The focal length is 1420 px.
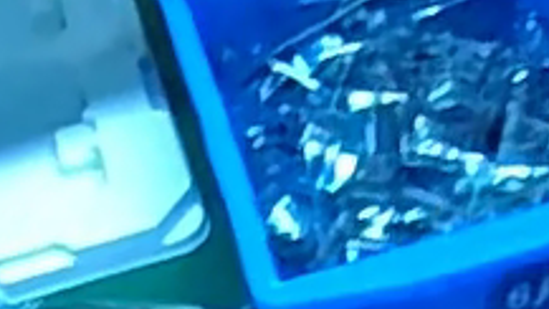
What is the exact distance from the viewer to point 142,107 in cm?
50.2

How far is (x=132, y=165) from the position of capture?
1.558 ft

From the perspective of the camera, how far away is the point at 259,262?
347 mm

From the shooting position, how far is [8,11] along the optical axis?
569 millimetres

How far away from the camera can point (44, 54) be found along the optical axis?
0.540 metres

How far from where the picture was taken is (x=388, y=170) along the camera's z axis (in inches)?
15.96

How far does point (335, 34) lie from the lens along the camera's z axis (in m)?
0.475

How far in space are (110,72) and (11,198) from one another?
0.061 meters

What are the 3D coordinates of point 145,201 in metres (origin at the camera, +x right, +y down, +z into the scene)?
(-0.041, 0.015, 0.462)

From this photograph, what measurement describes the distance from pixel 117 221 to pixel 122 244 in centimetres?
1.2

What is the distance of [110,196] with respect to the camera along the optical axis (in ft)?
1.556

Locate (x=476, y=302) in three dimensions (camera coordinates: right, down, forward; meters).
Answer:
(0.051, 0.037, 0.355)

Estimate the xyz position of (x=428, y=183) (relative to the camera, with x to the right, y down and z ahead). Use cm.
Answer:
(4.4, 0.8, 40.5)

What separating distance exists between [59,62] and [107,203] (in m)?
0.084

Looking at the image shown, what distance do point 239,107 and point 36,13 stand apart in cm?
12.2

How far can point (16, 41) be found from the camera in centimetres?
55.1
